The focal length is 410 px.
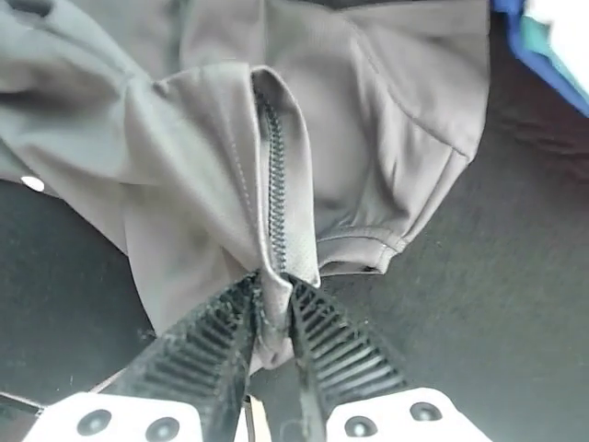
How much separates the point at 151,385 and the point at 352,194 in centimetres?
12.6

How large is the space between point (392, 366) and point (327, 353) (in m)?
0.013

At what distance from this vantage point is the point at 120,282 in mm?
231

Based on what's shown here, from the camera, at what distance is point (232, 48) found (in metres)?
0.175

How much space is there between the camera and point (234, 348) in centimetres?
8.9

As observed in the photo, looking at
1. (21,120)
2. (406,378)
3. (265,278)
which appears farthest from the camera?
(21,120)

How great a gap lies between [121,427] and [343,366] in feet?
0.132

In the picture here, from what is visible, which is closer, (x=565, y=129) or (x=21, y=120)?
(x=21, y=120)

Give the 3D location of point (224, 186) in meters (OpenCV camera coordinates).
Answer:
(-0.026, -0.011, 0.128)

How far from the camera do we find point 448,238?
0.248 meters

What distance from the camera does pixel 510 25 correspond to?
0.213m

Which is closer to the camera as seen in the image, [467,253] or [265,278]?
[265,278]

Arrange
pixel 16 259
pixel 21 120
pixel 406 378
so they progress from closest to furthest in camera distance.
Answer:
pixel 406 378, pixel 21 120, pixel 16 259

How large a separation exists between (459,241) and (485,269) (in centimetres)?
2.5

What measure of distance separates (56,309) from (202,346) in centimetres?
18.6

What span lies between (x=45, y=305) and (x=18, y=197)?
6.0cm

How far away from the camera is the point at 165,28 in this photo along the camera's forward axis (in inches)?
6.88

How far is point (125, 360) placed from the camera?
0.783 feet

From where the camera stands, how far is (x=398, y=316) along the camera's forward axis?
0.829ft

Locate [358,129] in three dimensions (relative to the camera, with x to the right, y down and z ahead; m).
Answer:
(0.022, -0.039, 0.178)

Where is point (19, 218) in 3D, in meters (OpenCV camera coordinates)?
(-0.152, -0.001, 0.220)

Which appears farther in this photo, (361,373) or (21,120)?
(21,120)

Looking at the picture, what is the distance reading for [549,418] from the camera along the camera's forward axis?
27.6cm
